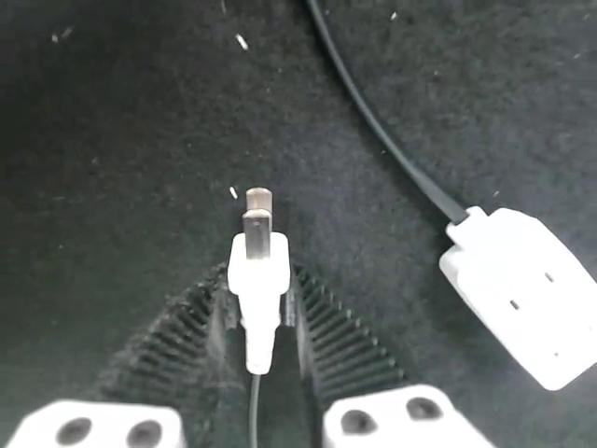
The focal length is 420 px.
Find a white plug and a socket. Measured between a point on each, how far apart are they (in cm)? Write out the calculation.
White plug: at (254, 262), depth ≈ 11.0 cm
Socket: at (522, 294), depth ≈ 11.8 cm
Gap in the image plane ≈ 7.4 cm
Depth gap = 11.8 - 11.0 = 0.8 cm
Total distance = √(gap in the image plane² + depth gap²) = √(7.4² + 0.8²) = 7.4 cm
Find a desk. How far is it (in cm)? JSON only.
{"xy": [113, 112], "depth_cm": 11.4}
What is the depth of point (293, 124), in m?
0.118
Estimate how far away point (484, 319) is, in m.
0.123
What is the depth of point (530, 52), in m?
0.117
